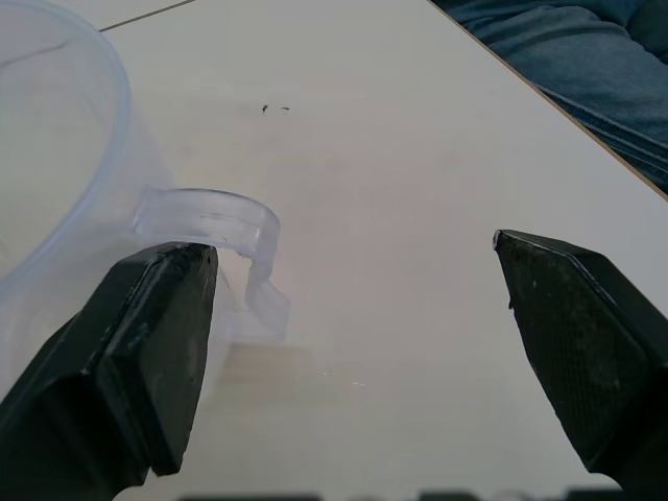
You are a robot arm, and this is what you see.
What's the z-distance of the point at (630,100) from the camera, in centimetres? approximately 50.2 cm
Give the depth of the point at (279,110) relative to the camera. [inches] approximately 9.5 in
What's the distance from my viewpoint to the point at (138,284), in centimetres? approximately 6.7 cm
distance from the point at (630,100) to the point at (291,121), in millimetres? approximately 488 mm
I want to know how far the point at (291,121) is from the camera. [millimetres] approximately 235 mm
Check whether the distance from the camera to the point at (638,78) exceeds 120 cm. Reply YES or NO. NO
